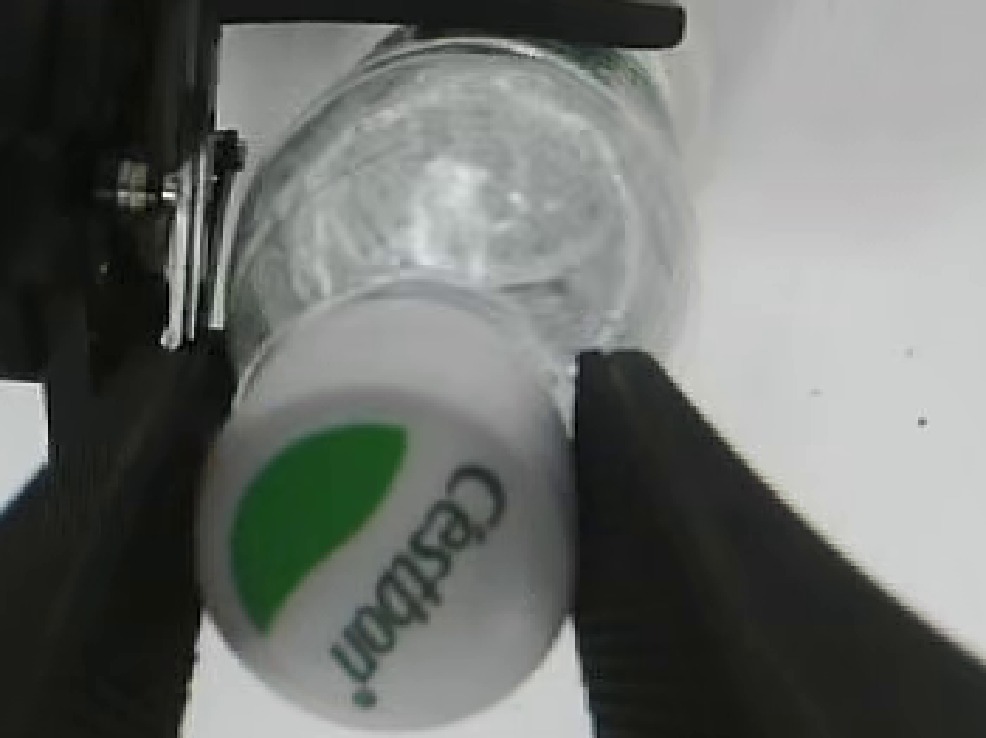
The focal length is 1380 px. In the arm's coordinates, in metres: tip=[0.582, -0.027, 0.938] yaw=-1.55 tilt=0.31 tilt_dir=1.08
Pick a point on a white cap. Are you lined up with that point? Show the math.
White cap: pixel (387, 519)
Going straight down, the gripper lands at: (393, 457)
Offset right in the picture ≈ 0.004 m
Offset up in the picture ≈ 0.004 m
Picture right, in the arm's axes = (cos(yaw), sin(yaw)) = (cos(-1.55), sin(-1.55)) = (0.021, -1.000)
Picture up, in the arm's axes = (-sin(yaw), cos(yaw)) = (1.000, 0.021)
Move = offset right × picture right + offset up × picture up = 0.004 × (0.021, -1.000) + 0.004 × (1.000, 0.021) = (0.004, -0.004) m
New position = tip + move = (0.582, -0.027) + (0.004, -0.004) = (0.586, -0.031) m
Length of the move = √(0.004² + (-0.004)²) = 0.006 m
Lined up (within 0.02 m)? 0.006 < 0.02, so yes
